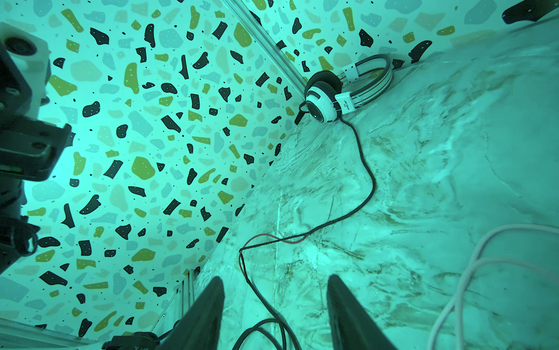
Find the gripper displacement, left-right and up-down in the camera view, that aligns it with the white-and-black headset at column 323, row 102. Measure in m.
0.121 metres to the right and 0.018 metres up.
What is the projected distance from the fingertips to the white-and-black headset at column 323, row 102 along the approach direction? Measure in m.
About 0.421 metres along the axis.
